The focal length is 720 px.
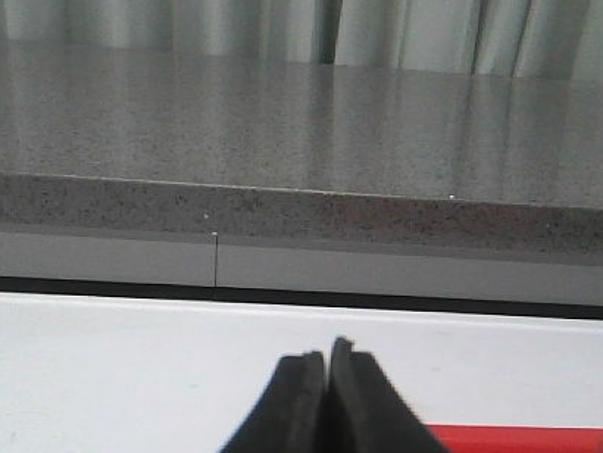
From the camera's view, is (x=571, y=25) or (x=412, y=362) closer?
(x=412, y=362)

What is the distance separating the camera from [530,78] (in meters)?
1.134

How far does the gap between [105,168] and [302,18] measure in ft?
2.034

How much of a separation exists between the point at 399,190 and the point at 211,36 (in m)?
0.630

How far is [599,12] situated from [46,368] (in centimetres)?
100.9

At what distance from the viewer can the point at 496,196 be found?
0.560m

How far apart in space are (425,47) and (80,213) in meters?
0.712

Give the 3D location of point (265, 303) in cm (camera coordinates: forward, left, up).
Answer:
(57.7, 2.9, -6.2)

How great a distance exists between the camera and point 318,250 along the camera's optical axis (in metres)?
0.566

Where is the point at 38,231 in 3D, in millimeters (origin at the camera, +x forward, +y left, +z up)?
(563, 201, -4)

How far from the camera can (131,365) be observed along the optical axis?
1.598ft

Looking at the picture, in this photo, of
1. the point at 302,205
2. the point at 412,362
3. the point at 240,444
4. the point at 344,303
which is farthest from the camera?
the point at 344,303

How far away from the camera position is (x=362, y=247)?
0.559 meters

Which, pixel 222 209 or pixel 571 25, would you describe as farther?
pixel 571 25

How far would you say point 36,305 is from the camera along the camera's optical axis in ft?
1.826

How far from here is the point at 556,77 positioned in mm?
1177

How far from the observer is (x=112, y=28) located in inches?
43.02

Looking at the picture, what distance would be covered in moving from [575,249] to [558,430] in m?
0.202

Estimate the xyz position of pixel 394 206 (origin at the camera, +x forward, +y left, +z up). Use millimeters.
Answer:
(544, -71, 15)

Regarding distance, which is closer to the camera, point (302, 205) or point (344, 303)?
point (302, 205)

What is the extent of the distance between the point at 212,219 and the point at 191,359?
110mm

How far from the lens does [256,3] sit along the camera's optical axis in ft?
3.638

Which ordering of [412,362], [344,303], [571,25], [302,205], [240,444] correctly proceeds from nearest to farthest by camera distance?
[240,444] < [412,362] < [302,205] < [344,303] < [571,25]
